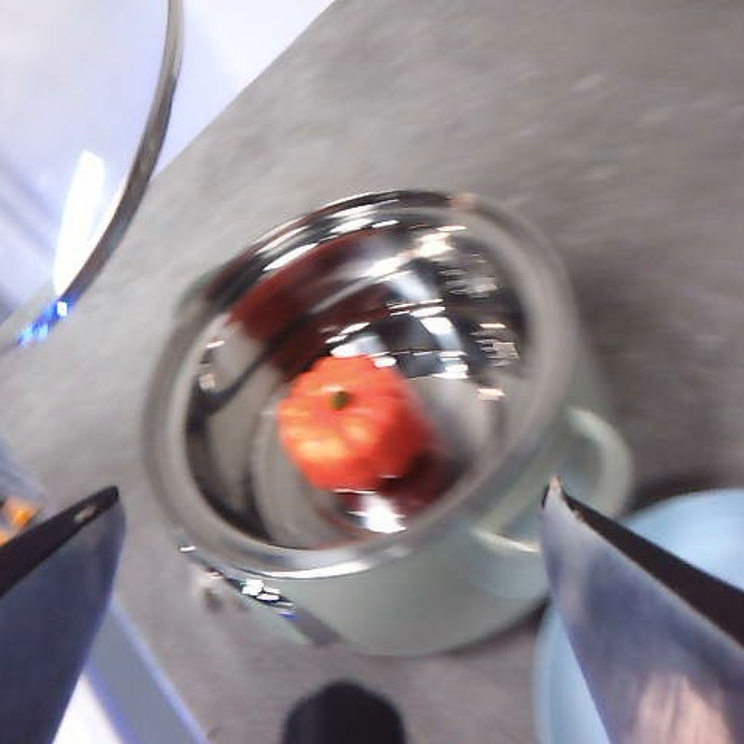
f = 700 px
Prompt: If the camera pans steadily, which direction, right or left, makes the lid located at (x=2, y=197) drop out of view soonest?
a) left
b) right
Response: b

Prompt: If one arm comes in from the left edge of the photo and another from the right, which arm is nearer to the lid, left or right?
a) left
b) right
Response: a

